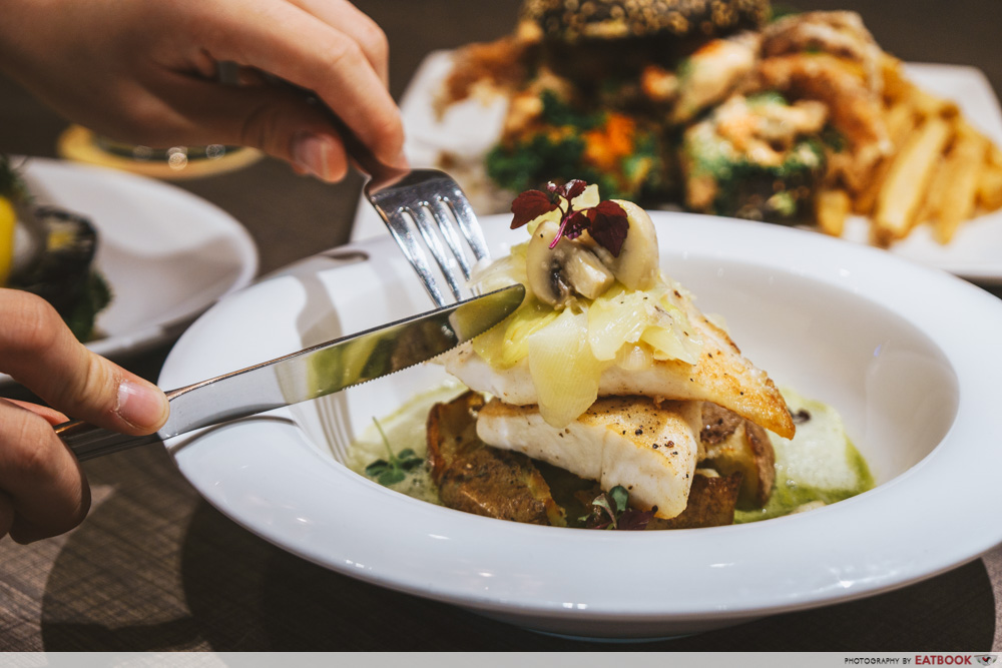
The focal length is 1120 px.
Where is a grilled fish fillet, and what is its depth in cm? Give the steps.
Location: (652, 381)
Opposite edges: (439, 360), (782, 396)
Size in pixels = sqrt((782 - 439)^2 + (396 - 360)^2) = 345 px
Actual size: about 9.9 cm
Distance from the camera = focal length * actual size / size in pixels = 1120 * 9.9 / 345 = 32.1 cm
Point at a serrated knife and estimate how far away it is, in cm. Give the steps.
Location: (308, 373)
Opposite edges: (71, 449), (520, 300)
Size in pixels = sqrt((520 - 71)^2 + (449 - 300)^2) = 473 px
Actual size: about 13.2 cm
Distance from the camera = focal length * actual size / size in pixels = 1120 * 13.2 / 473 = 31.3 cm
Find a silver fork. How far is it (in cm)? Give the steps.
Location: (425, 217)
Opposite edges: (333, 115), (469, 277)
Size in pixels = sqrt((469 - 333)^2 + (277 - 115)^2) = 212 px
Actual size: about 7.1 cm
Distance from the camera = focal length * actual size / size in pixels = 1120 * 7.1 / 212 = 37.5 cm
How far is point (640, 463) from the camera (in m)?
0.31
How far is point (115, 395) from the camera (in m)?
0.28
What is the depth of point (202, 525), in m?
0.37
